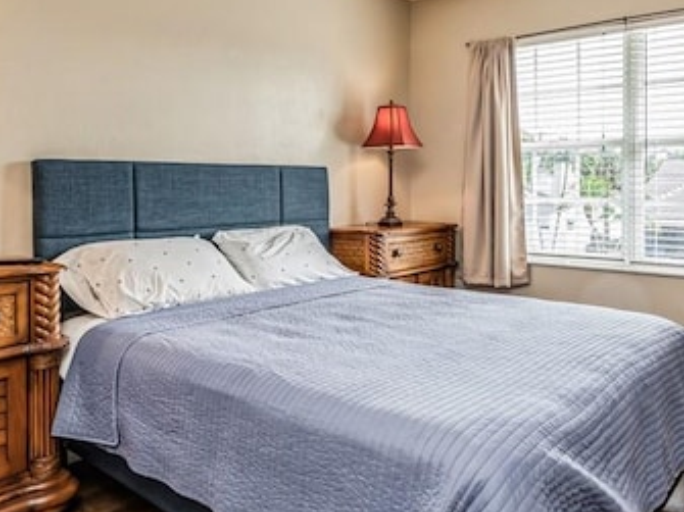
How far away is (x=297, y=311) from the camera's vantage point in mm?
2526

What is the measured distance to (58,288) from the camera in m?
2.40

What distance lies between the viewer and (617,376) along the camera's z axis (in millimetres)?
1749

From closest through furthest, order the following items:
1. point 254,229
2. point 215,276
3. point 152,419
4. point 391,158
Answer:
point 152,419 → point 215,276 → point 254,229 → point 391,158

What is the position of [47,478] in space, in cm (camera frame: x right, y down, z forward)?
(-102, 76, 242)

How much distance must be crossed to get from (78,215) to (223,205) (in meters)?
0.76

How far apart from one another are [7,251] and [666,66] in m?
3.51

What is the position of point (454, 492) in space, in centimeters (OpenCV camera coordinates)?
(23, 46, 127)

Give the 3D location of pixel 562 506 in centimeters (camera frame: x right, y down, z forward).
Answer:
(47, 52, 133)

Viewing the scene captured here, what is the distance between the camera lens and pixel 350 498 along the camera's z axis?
4.77ft

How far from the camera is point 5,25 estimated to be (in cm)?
264

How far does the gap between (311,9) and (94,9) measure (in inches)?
55.9

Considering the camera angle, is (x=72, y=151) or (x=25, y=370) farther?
(x=72, y=151)

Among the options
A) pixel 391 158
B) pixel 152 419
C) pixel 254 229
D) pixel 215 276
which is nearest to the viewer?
pixel 152 419

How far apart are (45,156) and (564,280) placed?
301 centimetres

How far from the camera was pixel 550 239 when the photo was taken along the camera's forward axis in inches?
160

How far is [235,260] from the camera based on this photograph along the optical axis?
10.3 ft

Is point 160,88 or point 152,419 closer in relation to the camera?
point 152,419

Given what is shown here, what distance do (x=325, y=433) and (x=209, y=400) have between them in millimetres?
463

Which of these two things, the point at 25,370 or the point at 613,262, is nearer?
the point at 25,370

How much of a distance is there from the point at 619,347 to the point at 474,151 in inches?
96.9

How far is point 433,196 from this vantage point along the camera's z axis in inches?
181

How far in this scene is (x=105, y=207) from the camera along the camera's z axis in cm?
291
